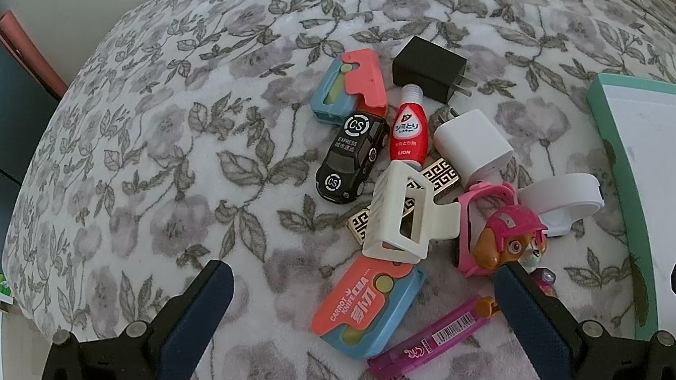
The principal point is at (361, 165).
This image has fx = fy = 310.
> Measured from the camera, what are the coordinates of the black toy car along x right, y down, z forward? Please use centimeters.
(-1.3, 0.0, 20.4)
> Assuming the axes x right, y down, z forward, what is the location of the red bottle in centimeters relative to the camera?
(3.2, -2.7, 20.8)
